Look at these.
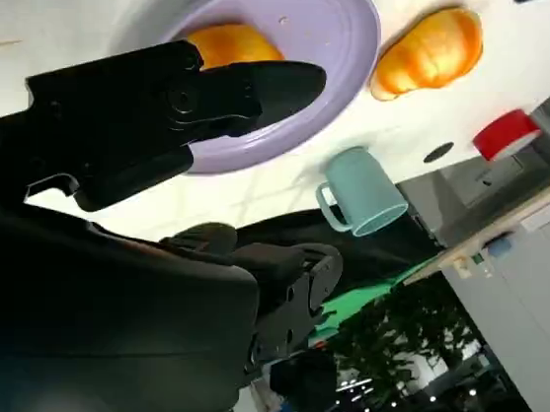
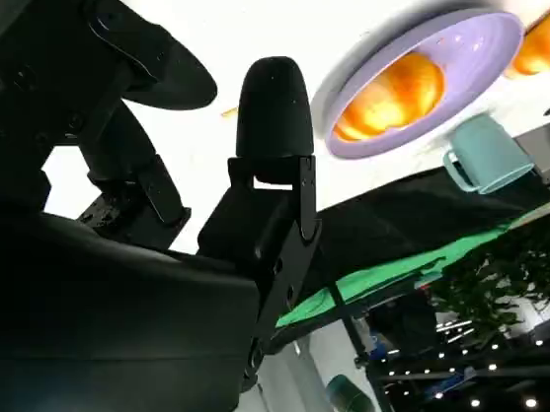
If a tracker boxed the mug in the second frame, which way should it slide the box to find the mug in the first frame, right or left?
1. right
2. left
2.
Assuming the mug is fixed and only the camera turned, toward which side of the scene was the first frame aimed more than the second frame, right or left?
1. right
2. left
1.
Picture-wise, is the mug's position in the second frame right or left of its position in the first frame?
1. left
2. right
2.
